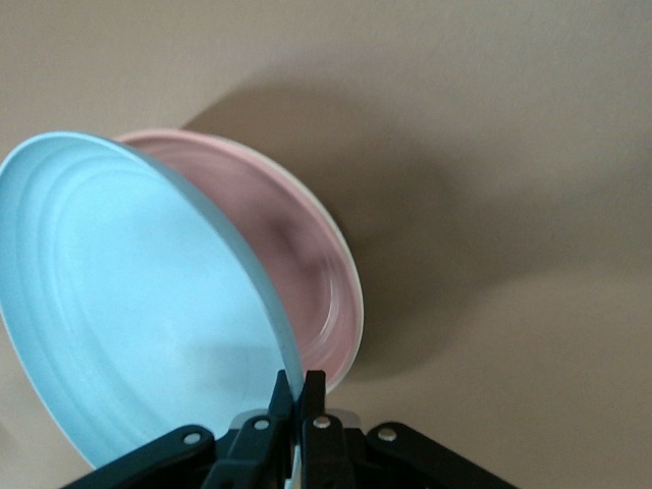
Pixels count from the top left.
**Quick one: depth of pixel (316, 406)? Tell me briefly.**
129 mm, roughly.

**depth of the pale pink plate at (296, 255)
Tell me briefly.**
Around 222 mm.

**How far does the pale blue plate at (131, 307) lie from the point of view of this shot? Tell me briefly.**
Somewhere near 193 mm.

**quick q: pixel (511, 276) under 100 mm from the cam?**
No.

**How much is the distance from the pale pink plate at (296, 255) to the pale blue plate at (131, 307)? Tell me briefly.**
Roughly 88 mm.

